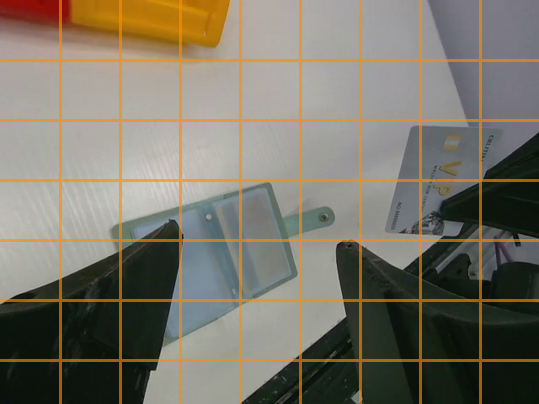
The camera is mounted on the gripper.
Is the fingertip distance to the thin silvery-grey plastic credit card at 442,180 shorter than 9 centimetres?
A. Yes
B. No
B
